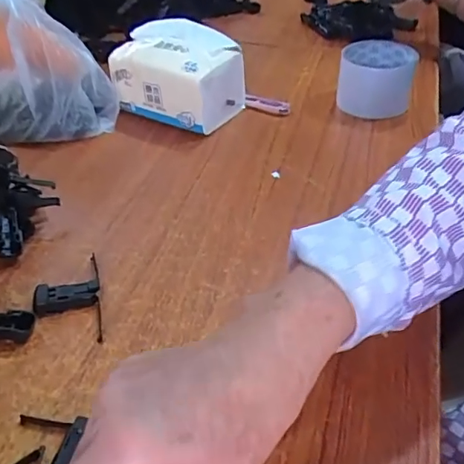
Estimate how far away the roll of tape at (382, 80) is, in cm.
58.7
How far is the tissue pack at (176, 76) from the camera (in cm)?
58.4
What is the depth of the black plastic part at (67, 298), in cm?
37.1
